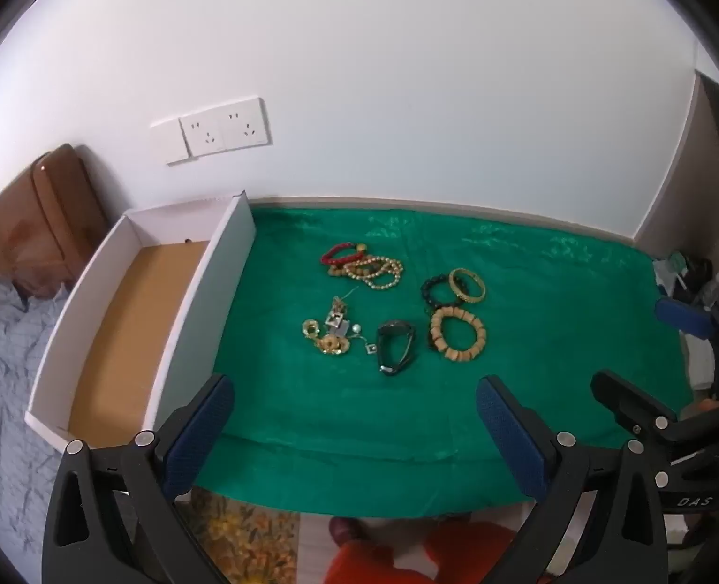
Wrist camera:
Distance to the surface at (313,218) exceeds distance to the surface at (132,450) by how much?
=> 48.2 cm
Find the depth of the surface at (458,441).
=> 30.1 cm
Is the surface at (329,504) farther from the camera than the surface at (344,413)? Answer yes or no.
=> no
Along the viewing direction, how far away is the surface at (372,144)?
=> 44.5 cm
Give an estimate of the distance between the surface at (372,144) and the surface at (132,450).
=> 49.8 cm
